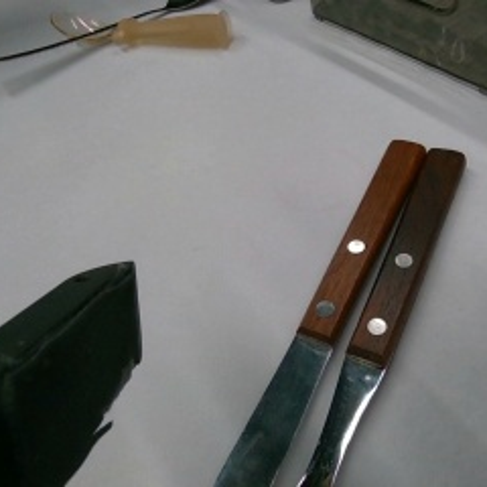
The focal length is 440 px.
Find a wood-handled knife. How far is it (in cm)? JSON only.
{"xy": [386, 311], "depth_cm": 13.8}
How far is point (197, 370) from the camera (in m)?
0.143
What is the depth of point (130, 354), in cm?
7.8
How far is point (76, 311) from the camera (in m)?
0.064
